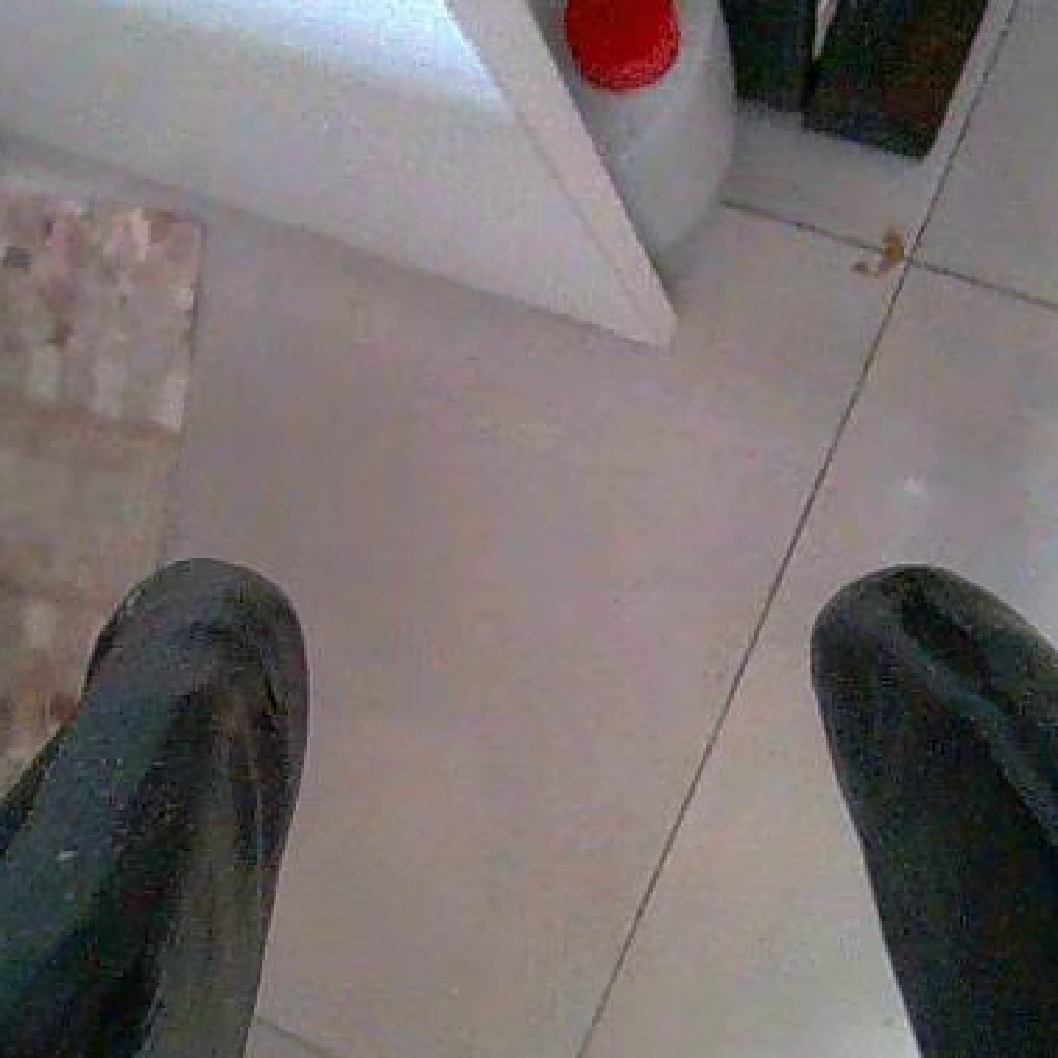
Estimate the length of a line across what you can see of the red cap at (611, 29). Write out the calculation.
Physical size ≈ 3.9 cm
Endpoints: (568, 40), (676, 13)
Size in pixels = sqrt((676 - 568)^2 + (40 - 13)^2) = 111 px
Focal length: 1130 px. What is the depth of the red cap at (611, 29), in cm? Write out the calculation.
Depth = focal length * physical size / size in pixels = 1130 * 3.9 / 111 = 39.7 cm
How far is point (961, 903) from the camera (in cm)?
7.8
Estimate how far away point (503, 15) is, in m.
0.24
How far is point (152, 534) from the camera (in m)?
0.73
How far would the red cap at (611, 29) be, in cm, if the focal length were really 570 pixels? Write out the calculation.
Depth = focal length * physical size / size in pixels = 570 * 3.9 / 111 = 20.0 cm
